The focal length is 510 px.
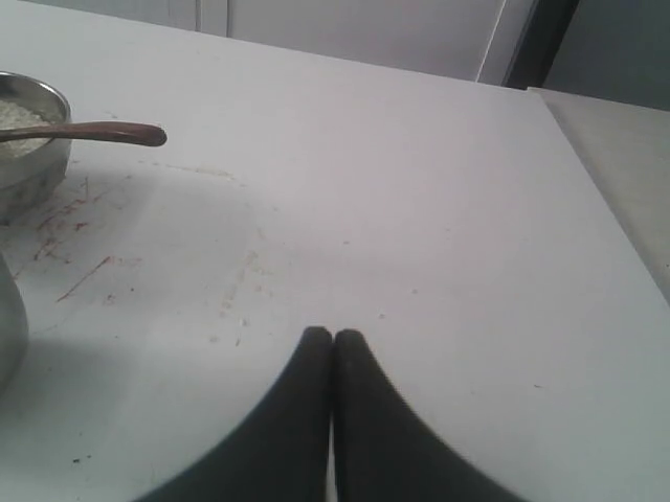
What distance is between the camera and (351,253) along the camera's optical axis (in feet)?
1.301

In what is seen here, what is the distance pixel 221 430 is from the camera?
268 mm

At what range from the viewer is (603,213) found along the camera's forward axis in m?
0.506

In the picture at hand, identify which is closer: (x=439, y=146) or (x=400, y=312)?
(x=400, y=312)

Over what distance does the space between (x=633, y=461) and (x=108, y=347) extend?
308 millimetres

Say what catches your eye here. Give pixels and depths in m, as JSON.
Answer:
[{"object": "handle", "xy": [94, 130], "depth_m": 0.314}, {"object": "bowl", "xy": [32, 173], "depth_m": 0.317}]

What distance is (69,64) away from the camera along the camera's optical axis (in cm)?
56.4

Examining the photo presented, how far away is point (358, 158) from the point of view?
50.7cm

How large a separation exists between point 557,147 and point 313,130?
0.936ft

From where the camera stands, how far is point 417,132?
1.879ft

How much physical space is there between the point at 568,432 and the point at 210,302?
9.13 inches

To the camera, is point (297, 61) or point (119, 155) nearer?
point (119, 155)

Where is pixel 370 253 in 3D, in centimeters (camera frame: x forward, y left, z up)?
(40.0, -2.8, -2.1)

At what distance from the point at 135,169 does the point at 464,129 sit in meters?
0.363

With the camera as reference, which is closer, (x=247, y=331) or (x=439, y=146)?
(x=247, y=331)

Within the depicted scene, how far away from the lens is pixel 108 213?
381mm

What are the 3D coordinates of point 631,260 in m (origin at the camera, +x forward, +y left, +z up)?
(0.452, -0.259, -0.030)

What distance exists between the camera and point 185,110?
52.4 centimetres
